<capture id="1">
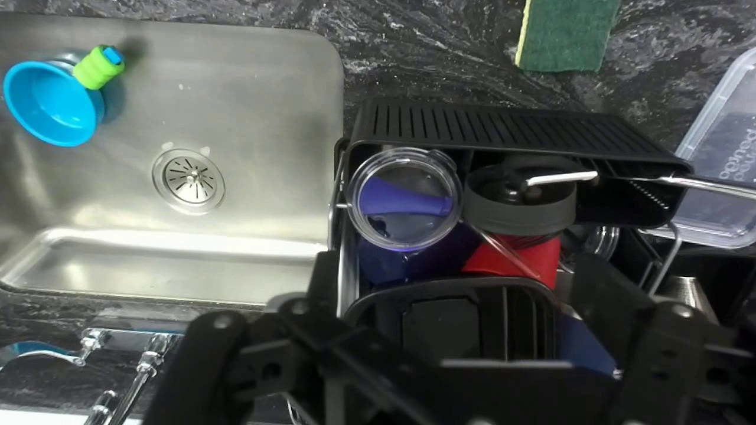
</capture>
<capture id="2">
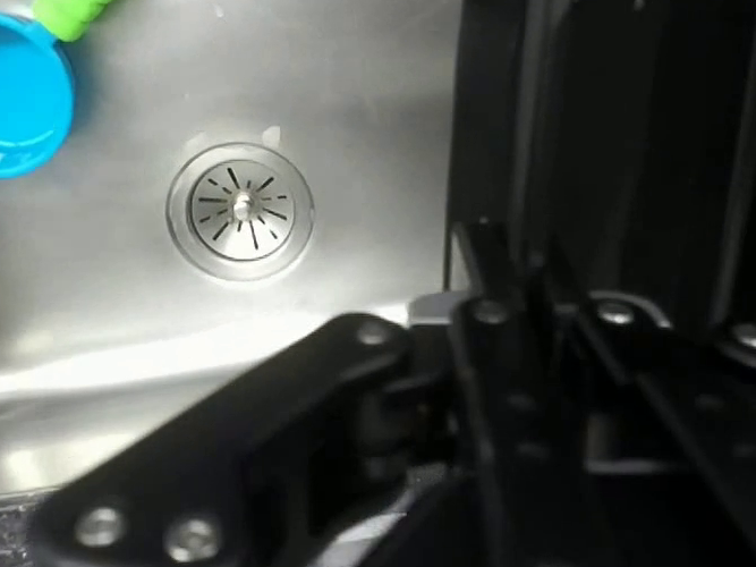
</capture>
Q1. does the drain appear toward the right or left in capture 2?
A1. Left

